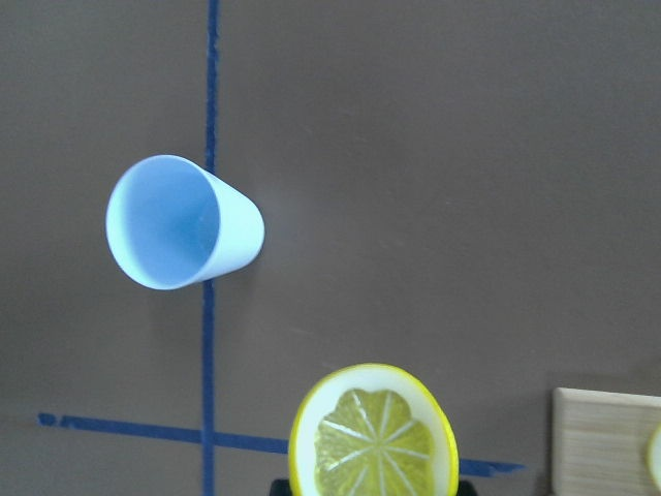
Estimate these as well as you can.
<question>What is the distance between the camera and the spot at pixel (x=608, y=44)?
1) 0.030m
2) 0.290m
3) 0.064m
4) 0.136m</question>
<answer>2)</answer>
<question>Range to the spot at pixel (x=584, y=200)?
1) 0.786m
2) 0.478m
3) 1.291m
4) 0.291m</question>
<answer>4)</answer>
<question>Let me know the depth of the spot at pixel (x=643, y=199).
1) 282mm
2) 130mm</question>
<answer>1)</answer>
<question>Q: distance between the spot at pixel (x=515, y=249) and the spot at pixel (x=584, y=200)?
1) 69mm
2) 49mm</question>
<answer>2)</answer>
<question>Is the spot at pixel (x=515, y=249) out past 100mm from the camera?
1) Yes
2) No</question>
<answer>1)</answer>
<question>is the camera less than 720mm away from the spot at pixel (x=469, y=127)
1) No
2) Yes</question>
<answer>2)</answer>
